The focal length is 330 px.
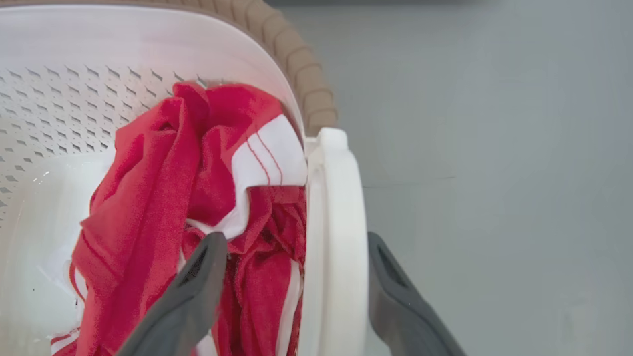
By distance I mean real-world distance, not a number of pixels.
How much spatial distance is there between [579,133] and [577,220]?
0.06 meters

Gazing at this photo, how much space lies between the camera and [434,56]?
0.827 feet

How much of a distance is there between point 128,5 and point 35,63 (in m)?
0.09

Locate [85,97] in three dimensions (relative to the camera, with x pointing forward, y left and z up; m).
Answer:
(0.191, 0.142, 0.050)

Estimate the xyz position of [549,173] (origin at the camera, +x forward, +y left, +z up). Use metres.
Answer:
(0.233, -0.154, 0.003)

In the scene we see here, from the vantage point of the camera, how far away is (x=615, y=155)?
23.0 cm

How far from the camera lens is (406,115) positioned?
248mm

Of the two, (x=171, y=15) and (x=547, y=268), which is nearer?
(x=171, y=15)

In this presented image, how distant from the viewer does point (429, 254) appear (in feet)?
0.77

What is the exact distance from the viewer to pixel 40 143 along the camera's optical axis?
23.3 centimetres

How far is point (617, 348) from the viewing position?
0.705 feet

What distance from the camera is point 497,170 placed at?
0.24m

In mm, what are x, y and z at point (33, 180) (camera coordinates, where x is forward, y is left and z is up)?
(251, 235, -1)

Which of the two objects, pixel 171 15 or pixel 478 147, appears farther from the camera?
pixel 478 147

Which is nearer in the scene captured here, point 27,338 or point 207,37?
point 207,37

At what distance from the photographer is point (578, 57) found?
24.2 cm

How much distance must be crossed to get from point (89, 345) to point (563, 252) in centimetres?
27.6

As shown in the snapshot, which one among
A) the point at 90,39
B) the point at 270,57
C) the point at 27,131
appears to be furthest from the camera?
the point at 27,131

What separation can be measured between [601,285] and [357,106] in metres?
0.20

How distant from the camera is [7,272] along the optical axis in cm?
23.9

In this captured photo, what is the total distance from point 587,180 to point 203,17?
25.3cm

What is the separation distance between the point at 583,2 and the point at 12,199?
459mm

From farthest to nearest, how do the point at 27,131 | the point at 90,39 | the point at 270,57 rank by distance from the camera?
the point at 27,131 → the point at 90,39 → the point at 270,57
